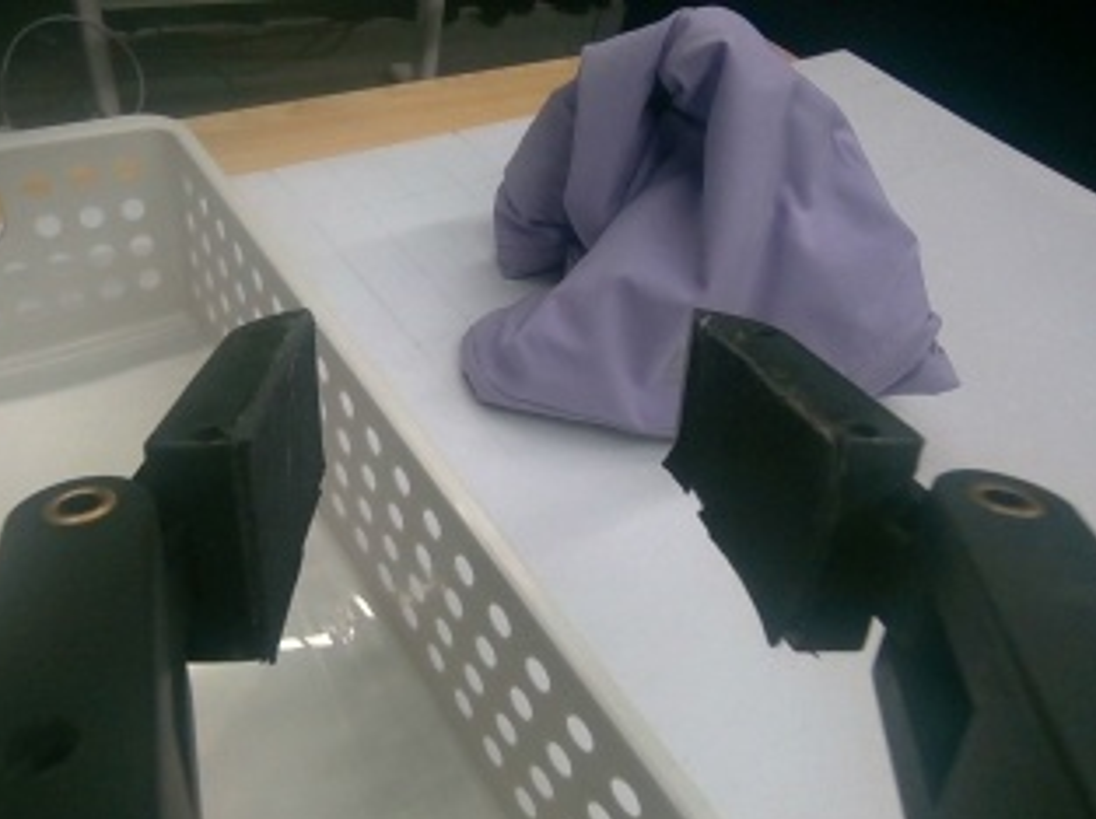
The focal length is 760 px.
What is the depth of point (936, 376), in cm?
30.5
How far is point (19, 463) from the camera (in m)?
0.27
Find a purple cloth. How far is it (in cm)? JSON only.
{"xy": [691, 197], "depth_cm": 28.7}
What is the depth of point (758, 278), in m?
0.29
